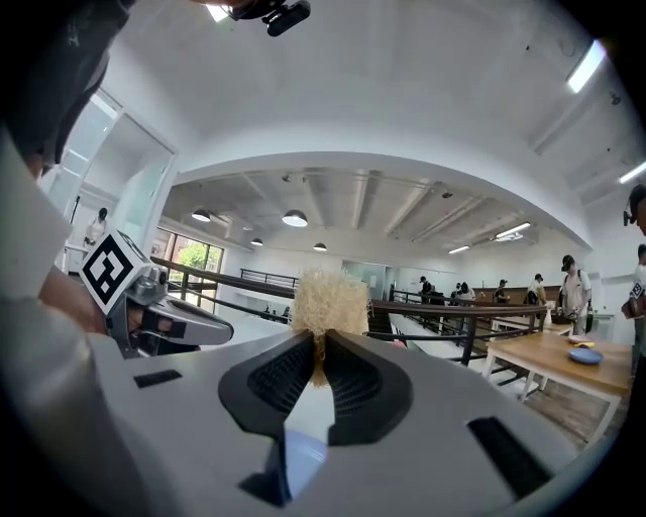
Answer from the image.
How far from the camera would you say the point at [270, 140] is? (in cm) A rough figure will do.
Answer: 126
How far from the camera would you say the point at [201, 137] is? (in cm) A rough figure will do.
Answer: 152
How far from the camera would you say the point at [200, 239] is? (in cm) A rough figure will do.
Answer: 498
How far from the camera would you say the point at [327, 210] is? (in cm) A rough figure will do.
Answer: 534
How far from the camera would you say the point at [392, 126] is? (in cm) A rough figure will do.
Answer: 113
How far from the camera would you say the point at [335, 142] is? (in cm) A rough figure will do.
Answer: 115
